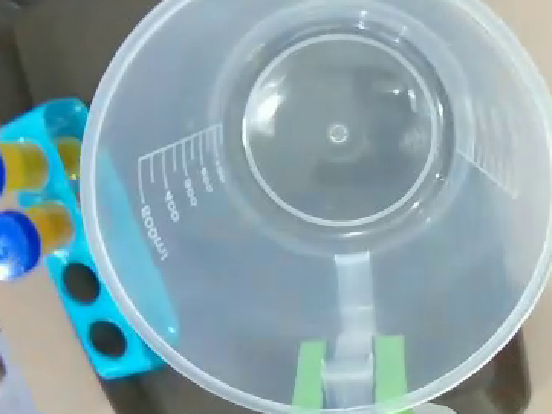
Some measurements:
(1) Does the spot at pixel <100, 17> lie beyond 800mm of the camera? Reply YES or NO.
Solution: NO
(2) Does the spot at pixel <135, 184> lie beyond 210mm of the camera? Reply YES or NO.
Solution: NO
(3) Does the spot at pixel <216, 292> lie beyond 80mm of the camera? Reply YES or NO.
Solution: YES
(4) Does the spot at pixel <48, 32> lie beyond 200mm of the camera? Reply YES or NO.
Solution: YES
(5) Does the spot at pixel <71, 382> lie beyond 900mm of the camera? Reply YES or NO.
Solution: NO
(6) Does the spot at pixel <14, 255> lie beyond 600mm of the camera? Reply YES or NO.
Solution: NO
